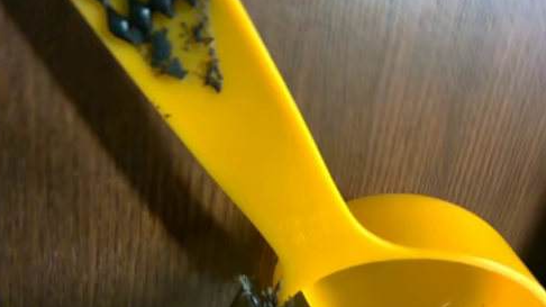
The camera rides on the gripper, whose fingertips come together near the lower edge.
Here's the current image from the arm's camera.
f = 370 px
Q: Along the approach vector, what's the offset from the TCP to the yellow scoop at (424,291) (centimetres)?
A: 1.2 centimetres
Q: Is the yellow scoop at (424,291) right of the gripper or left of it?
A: right
